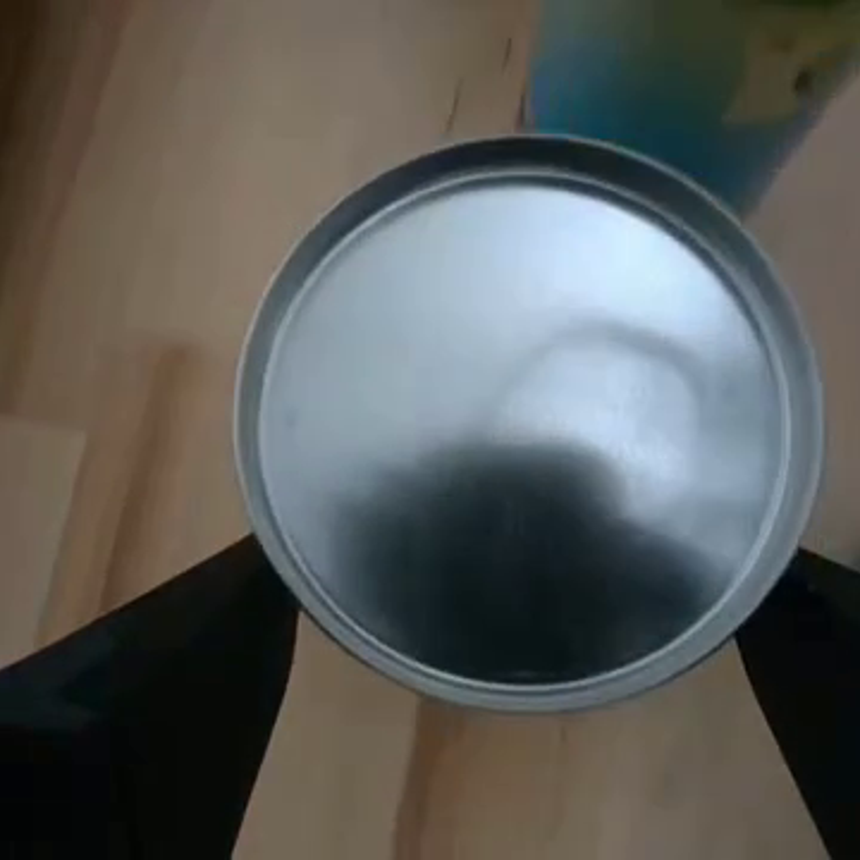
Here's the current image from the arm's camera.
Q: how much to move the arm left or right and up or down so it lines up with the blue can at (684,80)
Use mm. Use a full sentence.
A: Move 24 millimetres to the right and 67 millimetres up to align with the blue can at (684,80).
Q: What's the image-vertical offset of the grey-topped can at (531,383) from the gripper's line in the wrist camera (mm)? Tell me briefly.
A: 31 millimetres up.
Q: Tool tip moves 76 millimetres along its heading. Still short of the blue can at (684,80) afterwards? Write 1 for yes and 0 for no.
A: 0
